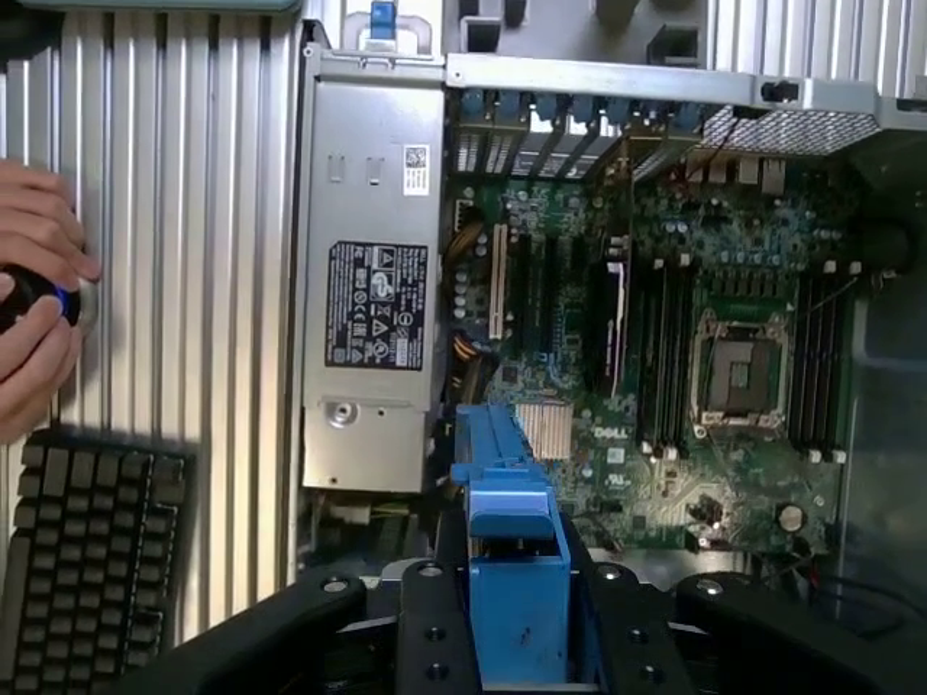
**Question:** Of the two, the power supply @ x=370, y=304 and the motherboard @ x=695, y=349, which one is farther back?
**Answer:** the motherboard

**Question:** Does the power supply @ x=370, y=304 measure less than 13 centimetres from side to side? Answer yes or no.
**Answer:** yes

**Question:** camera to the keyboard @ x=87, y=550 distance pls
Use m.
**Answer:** 0.429 metres

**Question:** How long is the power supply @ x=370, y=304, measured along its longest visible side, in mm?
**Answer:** 216 millimetres

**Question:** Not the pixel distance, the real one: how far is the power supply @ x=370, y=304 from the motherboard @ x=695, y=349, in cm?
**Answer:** 27.9 centimetres

